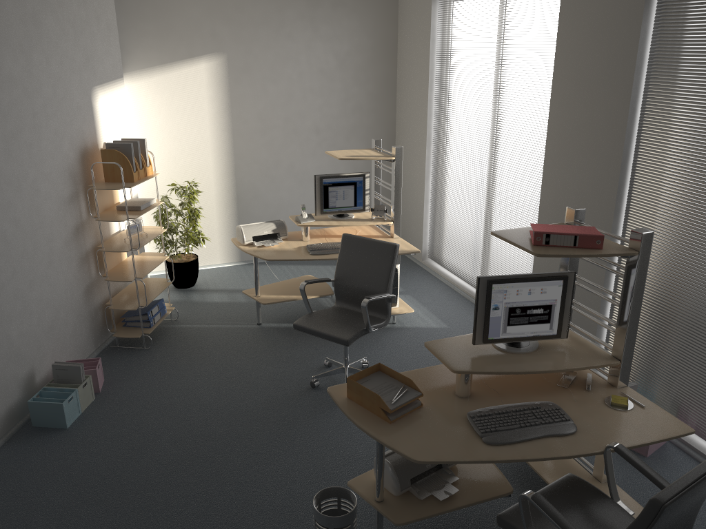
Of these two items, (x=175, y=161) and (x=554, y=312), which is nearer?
(x=554, y=312)

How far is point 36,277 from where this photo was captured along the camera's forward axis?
13.9 feet

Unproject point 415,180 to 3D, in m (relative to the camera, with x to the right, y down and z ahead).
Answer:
(0.71, -0.96, 6.97)

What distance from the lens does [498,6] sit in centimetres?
541

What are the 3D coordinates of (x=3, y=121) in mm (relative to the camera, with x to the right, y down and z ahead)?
(-2197, -900, 3846)

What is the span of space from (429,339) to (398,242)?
2.94 feet

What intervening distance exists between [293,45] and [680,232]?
443cm

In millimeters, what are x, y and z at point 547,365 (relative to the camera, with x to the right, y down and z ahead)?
(971, 504, 3050)

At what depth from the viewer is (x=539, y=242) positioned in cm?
297

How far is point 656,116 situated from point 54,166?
13.4 feet

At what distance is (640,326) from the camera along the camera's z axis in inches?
164

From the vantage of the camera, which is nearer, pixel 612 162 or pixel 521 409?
pixel 521 409

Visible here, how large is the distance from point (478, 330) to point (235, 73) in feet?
14.7

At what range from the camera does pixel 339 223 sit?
18.1 ft

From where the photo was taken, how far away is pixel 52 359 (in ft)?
14.6

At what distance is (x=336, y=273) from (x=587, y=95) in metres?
2.20

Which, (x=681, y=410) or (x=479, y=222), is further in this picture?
(x=479, y=222)

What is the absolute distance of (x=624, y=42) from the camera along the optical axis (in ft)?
12.8

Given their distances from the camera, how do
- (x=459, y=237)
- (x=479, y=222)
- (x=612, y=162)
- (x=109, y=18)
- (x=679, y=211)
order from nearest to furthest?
(x=679, y=211) → (x=612, y=162) → (x=109, y=18) → (x=479, y=222) → (x=459, y=237)

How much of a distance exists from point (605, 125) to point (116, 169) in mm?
3645

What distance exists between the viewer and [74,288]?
472 cm

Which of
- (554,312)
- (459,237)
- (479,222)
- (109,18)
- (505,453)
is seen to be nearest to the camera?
(505,453)

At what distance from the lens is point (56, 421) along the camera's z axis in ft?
13.3
